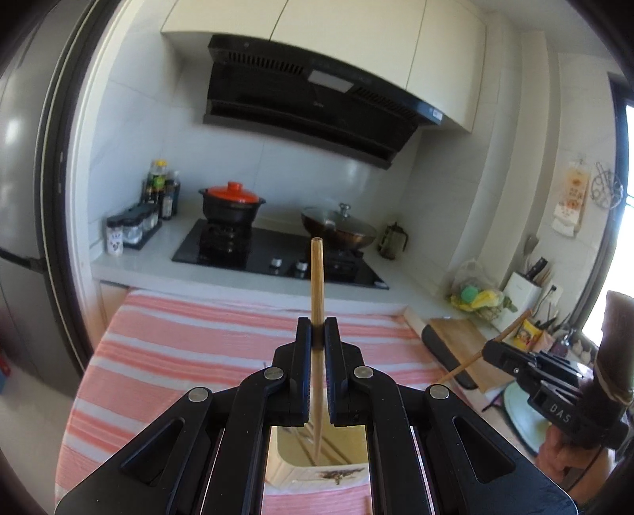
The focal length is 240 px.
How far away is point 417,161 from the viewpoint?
116.1 centimetres

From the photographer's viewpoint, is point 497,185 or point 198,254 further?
point 497,185

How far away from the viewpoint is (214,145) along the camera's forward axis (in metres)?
0.939

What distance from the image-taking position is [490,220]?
0.870 m

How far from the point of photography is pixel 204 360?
1.423 feet

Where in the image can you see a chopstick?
[317, 285]

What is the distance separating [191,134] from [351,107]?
27.62 inches

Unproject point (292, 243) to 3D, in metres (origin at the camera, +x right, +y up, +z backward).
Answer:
(-0.096, 0.082, -1.036)

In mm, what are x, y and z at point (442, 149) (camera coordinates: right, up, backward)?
(616, 545, -979)

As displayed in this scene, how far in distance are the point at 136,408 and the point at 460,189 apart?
1.227m

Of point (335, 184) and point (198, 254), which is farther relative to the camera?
point (335, 184)

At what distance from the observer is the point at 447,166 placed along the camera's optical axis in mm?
947

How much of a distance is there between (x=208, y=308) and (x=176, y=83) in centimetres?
97.8

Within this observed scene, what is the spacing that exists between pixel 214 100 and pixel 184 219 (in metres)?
0.526

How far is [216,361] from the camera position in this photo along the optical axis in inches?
17.45

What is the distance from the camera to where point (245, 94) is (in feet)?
2.449

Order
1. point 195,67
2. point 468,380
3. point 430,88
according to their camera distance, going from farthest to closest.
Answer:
point 195,67 → point 430,88 → point 468,380

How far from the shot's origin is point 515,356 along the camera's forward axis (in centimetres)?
13.2
